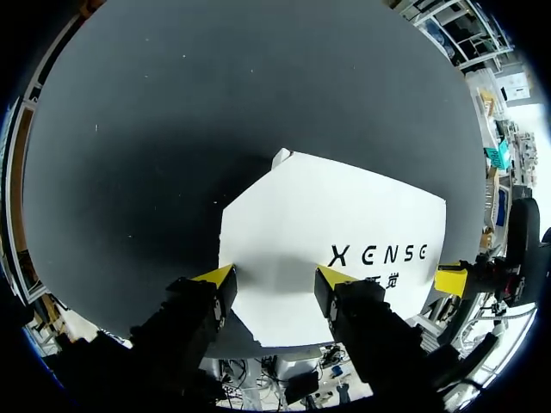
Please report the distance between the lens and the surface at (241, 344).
About 146 mm from the camera.
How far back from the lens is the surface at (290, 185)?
Maybe 105 mm.
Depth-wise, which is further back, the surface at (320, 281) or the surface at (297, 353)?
Farther: the surface at (297, 353)
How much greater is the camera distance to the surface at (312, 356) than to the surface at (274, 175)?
Looks like 63 mm.
